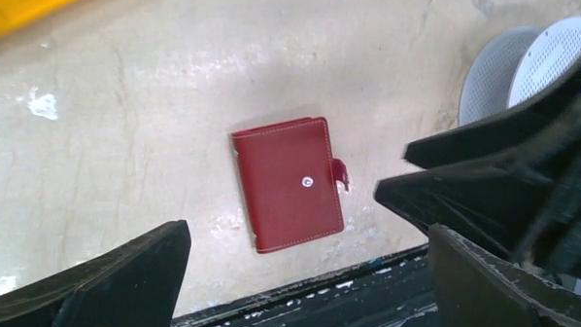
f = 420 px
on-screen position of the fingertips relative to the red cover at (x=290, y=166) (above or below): below
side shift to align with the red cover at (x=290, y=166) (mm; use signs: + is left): 24
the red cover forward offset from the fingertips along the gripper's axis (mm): 150
